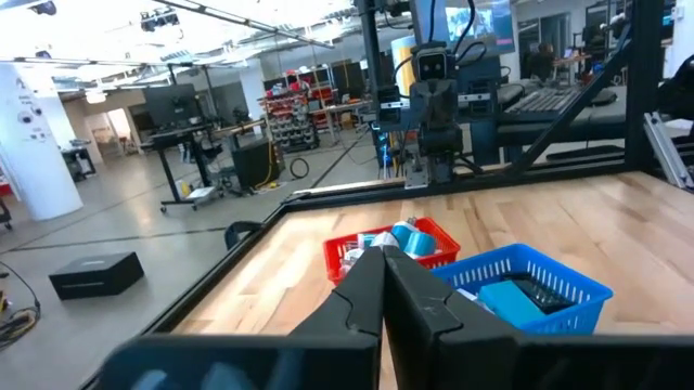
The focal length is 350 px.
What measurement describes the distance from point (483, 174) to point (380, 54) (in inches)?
24.23

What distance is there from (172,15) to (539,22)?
4.70 meters

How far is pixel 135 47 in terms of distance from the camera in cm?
470.9

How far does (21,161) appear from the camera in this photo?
4.28 m

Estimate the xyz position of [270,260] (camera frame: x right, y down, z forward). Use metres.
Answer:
(-0.133, 0.104, 0.588)

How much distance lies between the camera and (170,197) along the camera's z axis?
4634mm

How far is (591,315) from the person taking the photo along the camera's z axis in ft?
0.90

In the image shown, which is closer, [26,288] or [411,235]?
[411,235]

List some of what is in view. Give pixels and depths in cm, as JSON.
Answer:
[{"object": "teal block", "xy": [510, 300], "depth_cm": 30.8}]

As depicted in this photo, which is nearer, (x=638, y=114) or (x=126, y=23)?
(x=638, y=114)

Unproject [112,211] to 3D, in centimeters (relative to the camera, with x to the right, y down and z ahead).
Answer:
(-317.0, 17.9, 464.0)

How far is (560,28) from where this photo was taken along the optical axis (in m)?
4.32

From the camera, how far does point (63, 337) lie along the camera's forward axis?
2.09 metres

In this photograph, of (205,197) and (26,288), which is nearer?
(26,288)

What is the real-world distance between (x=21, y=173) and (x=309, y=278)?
18.251 feet

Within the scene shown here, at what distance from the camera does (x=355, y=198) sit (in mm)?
782

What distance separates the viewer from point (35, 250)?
3703 mm
